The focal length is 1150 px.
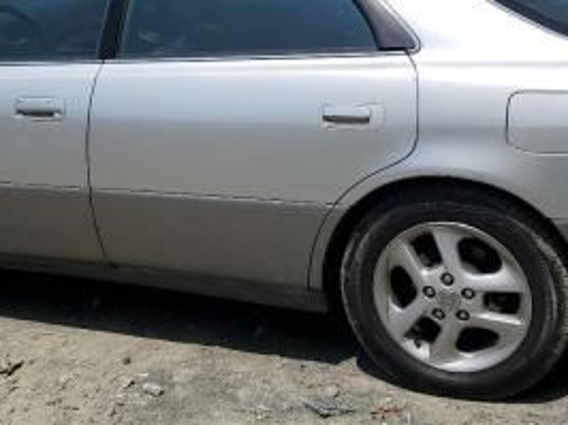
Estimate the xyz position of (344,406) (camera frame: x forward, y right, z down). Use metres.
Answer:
(3.58, 0.19, 0.60)

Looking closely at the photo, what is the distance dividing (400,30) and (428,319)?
876 mm

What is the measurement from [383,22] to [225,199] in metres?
0.75

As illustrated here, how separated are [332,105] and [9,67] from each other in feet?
4.08

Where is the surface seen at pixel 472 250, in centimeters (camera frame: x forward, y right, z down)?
(341, 56, 11)

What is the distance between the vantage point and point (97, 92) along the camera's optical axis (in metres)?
3.79

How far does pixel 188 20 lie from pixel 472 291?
1.29m

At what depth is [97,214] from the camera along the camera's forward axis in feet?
12.7

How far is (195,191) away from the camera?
12.1 feet

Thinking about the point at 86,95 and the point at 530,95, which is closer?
the point at 530,95

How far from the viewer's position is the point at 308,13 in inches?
141

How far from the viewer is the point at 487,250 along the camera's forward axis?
340cm

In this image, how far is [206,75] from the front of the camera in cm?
366

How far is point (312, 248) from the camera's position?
3.58 meters

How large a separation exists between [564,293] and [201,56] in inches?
53.4

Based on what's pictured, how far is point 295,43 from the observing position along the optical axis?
3.58m

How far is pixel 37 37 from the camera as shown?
4.01 metres

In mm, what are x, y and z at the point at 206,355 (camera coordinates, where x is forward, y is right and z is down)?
(3981, -269, 490)

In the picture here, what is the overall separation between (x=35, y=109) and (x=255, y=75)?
814mm
